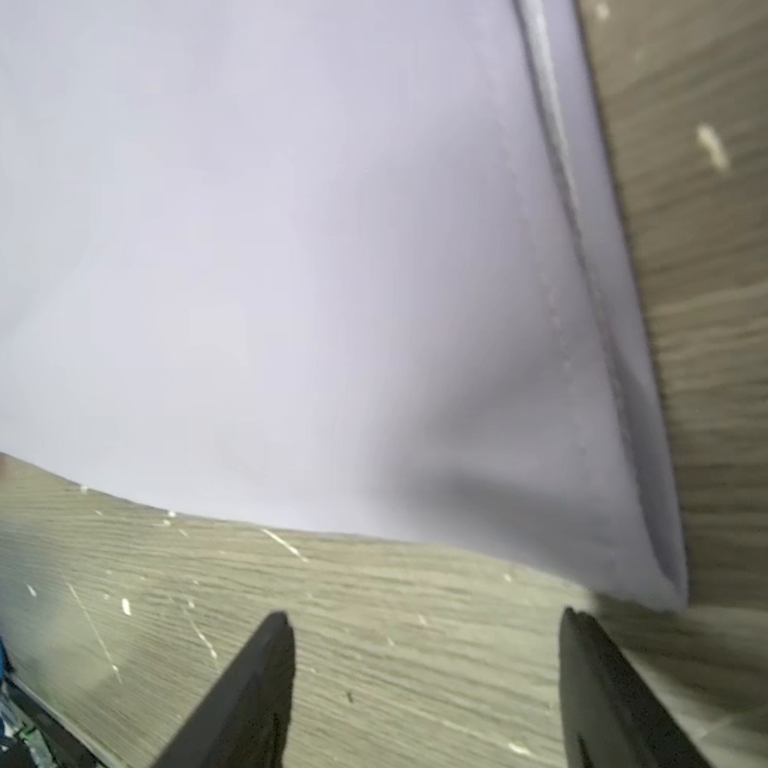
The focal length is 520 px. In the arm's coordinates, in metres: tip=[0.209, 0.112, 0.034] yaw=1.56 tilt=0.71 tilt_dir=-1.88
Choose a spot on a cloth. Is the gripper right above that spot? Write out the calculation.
Cloth: pixel (263, 272)
Spot straight below the gripper: (486, 573)
Error right in the picture: about -0.043 m
Error up in the picture: about 0.058 m
Picture right, in the arm's axes = (cos(yaw), sin(yaw)) = (cos(1.56), sin(1.56)) = (0.011, 1.000)
Picture up, in the arm's axes = (-sin(yaw), cos(yaw)) = (-1.000, 0.011)
Move = error right * picture right + error up * picture up = -0.043 * (0.011, 1.000) + 0.058 * (-1.000, 0.011) = (-0.058, -0.042) m
New position = tip + move = (0.209, 0.112) + (-0.058, -0.042) = (0.151, 0.070) m
Distance to move = sqrt((-0.058)^2 + (-0.042)^2) = 0.072 m
Lined up (within 0.02 m)? 0.072 >= 0.02, so no
